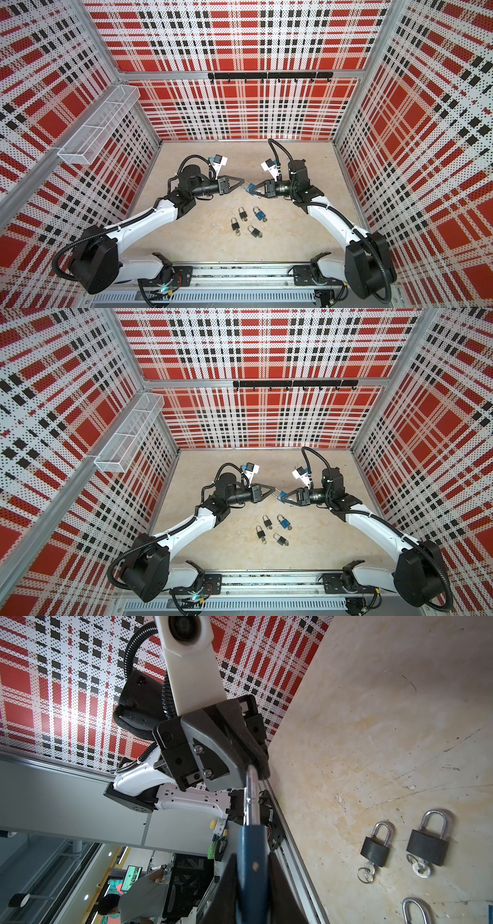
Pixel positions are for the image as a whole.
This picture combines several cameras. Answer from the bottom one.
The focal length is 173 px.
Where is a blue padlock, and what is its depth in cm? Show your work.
Pixel: (252, 856)
Opposite edges: (238, 844), (266, 843)
Size in the image = √((266 - 238)² + (844 - 843)²) = 28 px
Actual size ≈ 1.2 cm
Distance = focal length × actual size / size in the image = 173 × 1.2 / 28 = 7.4 cm
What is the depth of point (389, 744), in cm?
28.9
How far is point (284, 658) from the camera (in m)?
0.647
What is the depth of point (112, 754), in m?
0.697
